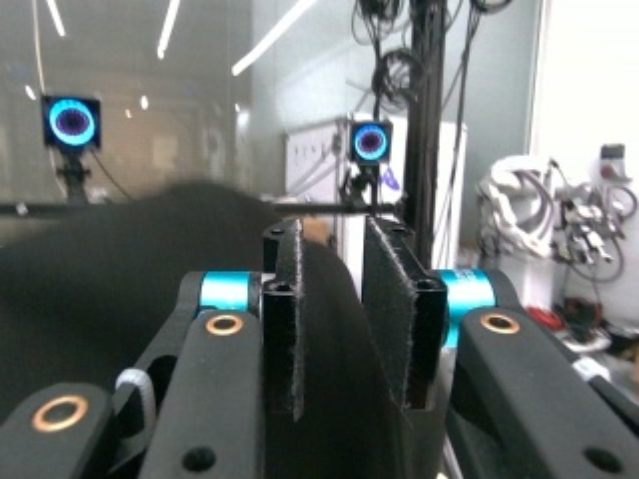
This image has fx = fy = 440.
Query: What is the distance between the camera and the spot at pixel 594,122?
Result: 3.14 m
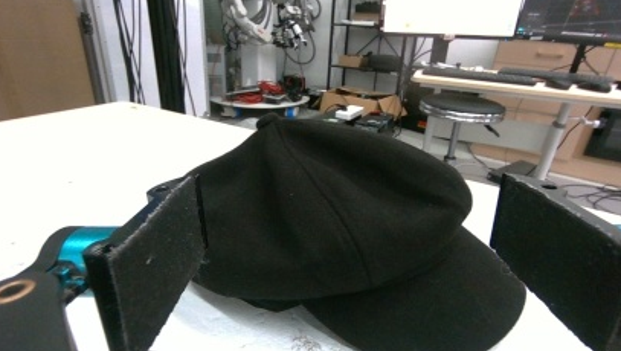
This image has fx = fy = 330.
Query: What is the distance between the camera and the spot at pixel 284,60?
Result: 3.62 m
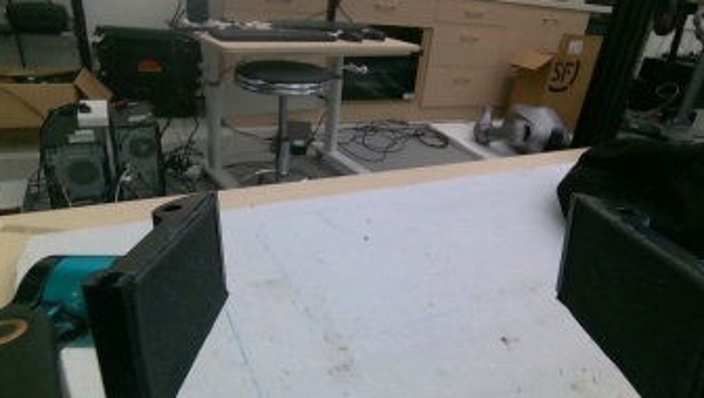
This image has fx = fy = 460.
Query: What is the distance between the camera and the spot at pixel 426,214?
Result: 0.48 m
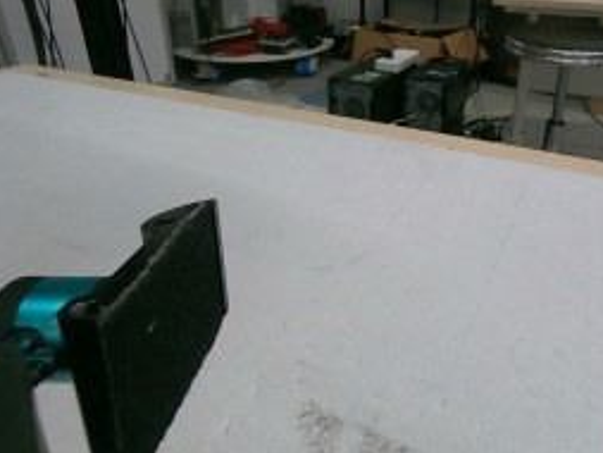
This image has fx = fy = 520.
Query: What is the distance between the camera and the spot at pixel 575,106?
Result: 2.35 m
